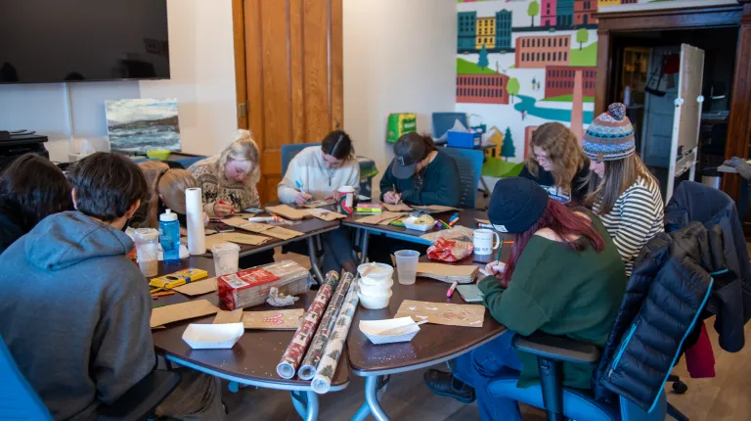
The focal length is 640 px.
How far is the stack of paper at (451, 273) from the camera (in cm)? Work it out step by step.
Opposite edges: (416, 270), (476, 275)
True span ≈ 22.3 cm
Span in pixels = √((476 - 416)² + (275 - 270)²) = 60 px
Depth = focal length × true span / span in pixels = 640 × 22.3 / 60 = 237.9 cm
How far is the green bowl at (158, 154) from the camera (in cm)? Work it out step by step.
Opposite edges: (145, 153), (171, 153)
True span ≈ 17.0 cm
Span in pixels = 171 - 145 = 26 px
Depth = focal length × true span / span in pixels = 640 × 17.0 / 26 = 418.5 cm
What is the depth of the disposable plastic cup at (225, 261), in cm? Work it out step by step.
Opposite edges: (225, 242), (225, 274)
True span ≈ 11.8 cm
Span in pixels = 274 - 242 = 32 px
Depth = focal length × true span / span in pixels = 640 × 11.8 / 32 = 236.0 cm
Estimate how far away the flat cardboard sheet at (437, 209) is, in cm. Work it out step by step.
Opposite edges: (413, 209), (458, 209)
True span ≈ 24.8 cm
Span in pixels = 458 - 413 = 45 px
Depth = focal length × true span / span in pixels = 640 × 24.8 / 45 = 352.7 cm
